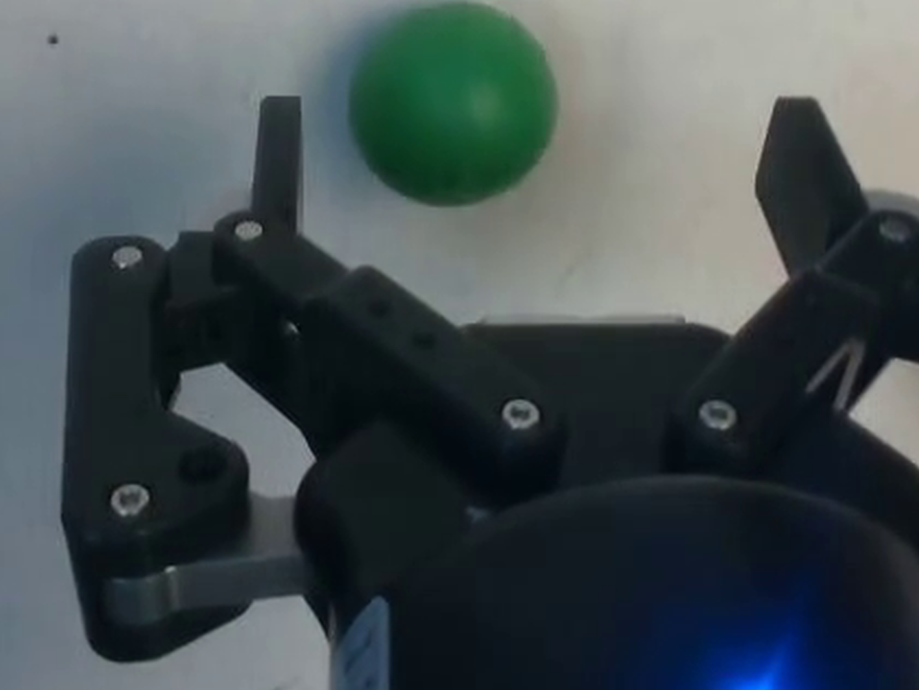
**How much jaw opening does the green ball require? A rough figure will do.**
4 centimeters

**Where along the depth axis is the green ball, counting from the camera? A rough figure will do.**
27 centimeters

